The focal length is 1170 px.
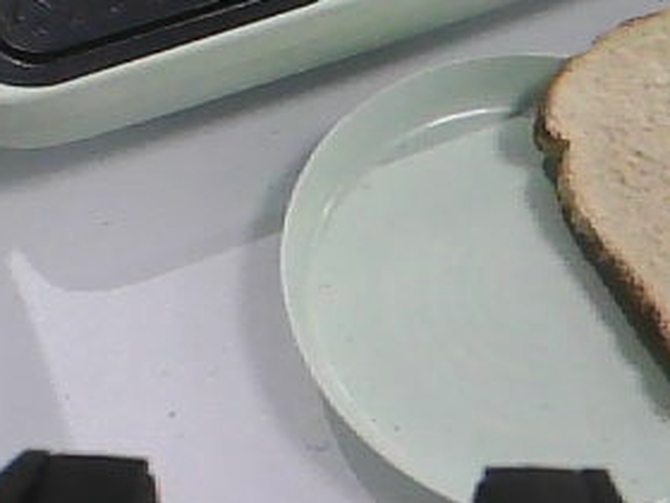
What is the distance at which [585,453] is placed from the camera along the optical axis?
1.225 feet

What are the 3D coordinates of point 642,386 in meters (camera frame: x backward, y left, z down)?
(-0.389, -0.101, 0.045)

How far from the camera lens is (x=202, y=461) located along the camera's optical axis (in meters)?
0.370

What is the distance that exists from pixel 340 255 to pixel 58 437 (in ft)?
0.368

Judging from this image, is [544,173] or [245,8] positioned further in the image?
[544,173]

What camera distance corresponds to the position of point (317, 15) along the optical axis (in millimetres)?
397

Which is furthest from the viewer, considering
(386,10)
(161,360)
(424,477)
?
(386,10)

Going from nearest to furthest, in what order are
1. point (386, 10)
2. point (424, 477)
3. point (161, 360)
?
point (424, 477) < point (161, 360) < point (386, 10)

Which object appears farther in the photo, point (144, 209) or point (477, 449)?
point (144, 209)

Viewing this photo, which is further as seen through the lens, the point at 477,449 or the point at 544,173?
the point at 544,173

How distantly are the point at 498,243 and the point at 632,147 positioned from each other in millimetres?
57

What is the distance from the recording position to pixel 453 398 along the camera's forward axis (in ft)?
1.248

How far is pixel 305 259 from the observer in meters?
0.397

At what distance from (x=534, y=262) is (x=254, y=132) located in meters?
0.115

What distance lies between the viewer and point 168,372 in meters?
0.386

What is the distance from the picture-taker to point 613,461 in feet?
1.222

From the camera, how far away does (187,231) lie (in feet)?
1.365

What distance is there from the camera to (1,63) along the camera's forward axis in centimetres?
37.7

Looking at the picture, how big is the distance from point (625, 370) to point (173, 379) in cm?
15.0

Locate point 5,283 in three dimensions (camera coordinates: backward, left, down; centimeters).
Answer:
(-40.1, 11.3, 1.1)

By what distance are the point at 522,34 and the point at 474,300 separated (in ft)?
0.423

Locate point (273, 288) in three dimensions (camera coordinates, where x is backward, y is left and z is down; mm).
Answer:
(-406, 21, 13)

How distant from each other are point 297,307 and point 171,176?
0.259 ft
